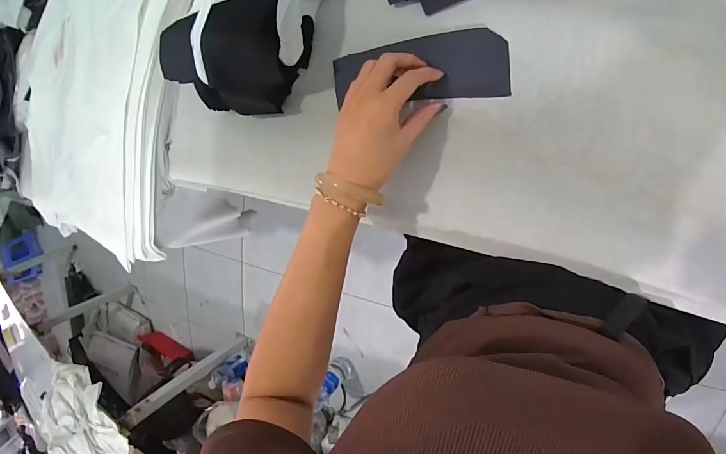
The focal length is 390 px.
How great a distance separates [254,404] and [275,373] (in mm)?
40

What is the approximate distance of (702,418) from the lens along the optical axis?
0.859 m

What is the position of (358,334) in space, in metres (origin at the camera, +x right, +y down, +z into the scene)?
(-0.022, 0.375, 1.362)

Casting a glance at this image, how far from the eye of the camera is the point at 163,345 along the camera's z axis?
1.828m

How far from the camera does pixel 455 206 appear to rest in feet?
1.268

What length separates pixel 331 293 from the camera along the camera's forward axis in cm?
35.8

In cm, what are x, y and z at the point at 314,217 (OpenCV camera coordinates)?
(-4.3, -0.9, 34.7)

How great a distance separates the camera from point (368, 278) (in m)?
1.299

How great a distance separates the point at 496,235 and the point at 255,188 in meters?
0.294

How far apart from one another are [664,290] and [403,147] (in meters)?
0.299

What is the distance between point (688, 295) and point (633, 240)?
9.2 cm

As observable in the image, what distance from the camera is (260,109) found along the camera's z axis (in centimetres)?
43.6

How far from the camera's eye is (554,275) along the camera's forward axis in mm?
361

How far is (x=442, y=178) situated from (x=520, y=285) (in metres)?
0.134

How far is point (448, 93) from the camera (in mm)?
365

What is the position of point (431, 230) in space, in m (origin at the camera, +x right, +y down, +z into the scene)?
(0.071, 0.004, 0.406)

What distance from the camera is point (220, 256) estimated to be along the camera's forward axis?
1621 mm
